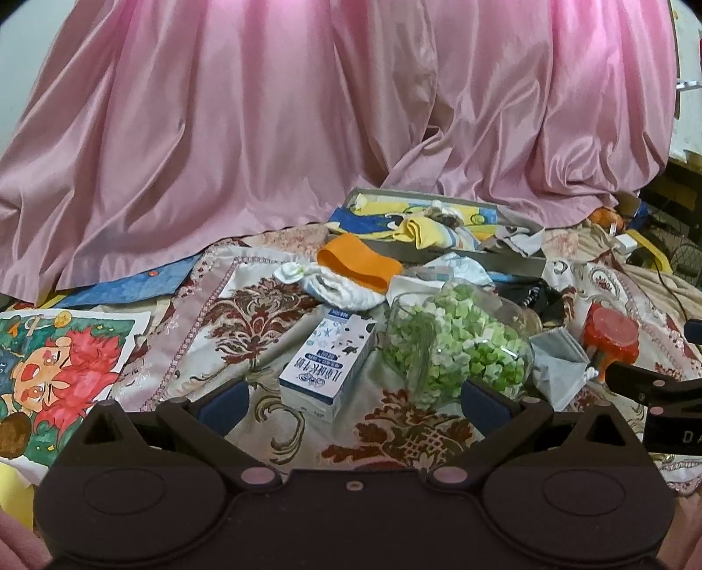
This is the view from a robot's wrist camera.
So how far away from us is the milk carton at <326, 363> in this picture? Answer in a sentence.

The depth is 29.0 centimeters.

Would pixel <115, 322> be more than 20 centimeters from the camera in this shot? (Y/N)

Y.

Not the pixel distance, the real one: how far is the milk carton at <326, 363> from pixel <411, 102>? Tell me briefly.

Looks like 62.5 centimeters.

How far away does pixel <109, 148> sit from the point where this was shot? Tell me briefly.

Looks like 43.6 centimeters.

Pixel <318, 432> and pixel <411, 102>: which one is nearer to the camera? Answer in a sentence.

The closer one is pixel <318, 432>.

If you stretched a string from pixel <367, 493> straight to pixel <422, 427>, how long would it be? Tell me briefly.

22.9 centimeters

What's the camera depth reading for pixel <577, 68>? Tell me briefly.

About 51.0 centimeters.

